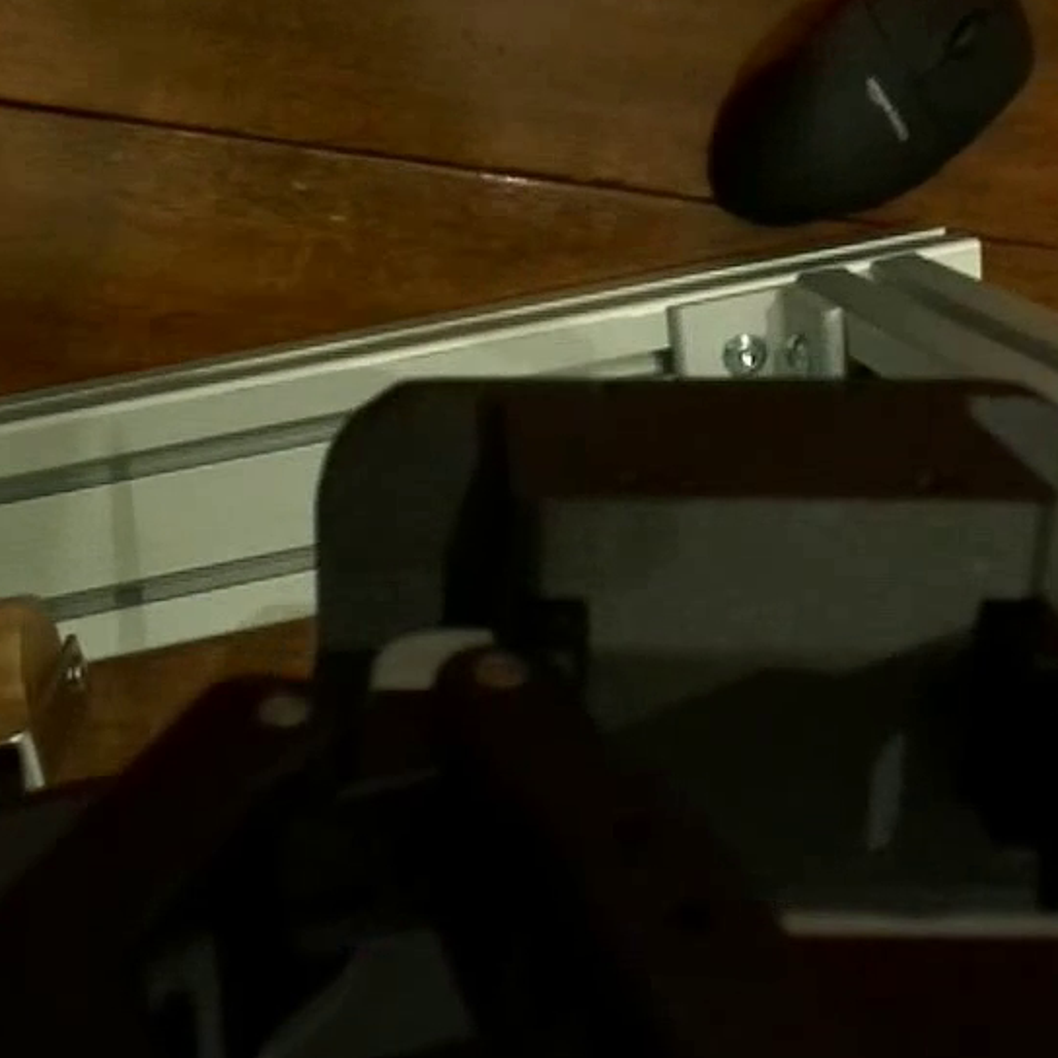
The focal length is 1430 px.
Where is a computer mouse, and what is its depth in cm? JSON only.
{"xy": [872, 102], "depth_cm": 43.3}
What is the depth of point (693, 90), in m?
0.457
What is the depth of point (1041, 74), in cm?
47.2
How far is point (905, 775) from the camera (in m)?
0.150
